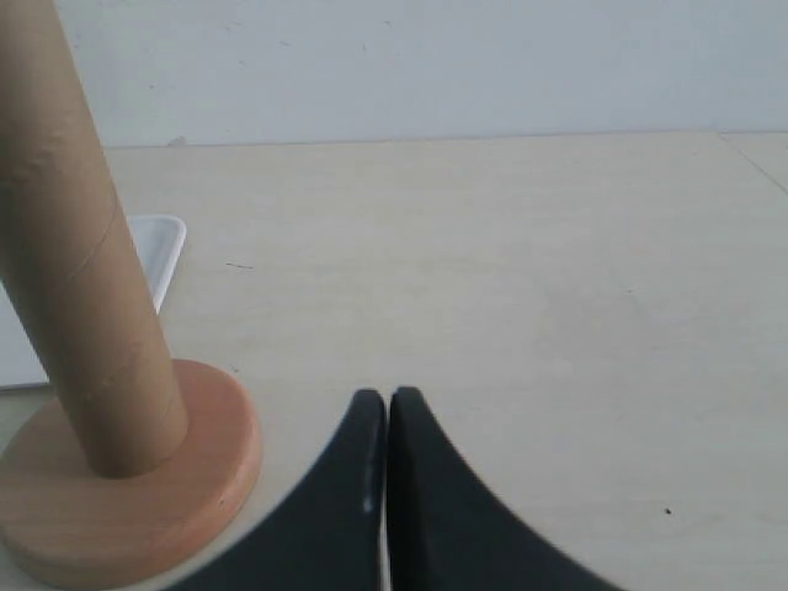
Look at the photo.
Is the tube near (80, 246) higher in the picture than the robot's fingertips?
Yes.
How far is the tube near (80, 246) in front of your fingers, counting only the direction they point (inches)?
Approximately 4.6in.
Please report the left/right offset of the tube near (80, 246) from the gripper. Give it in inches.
4.5in to the left, roughly.
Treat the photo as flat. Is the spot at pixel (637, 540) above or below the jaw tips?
The spot at pixel (637, 540) appears below the jaw tips in the photo.
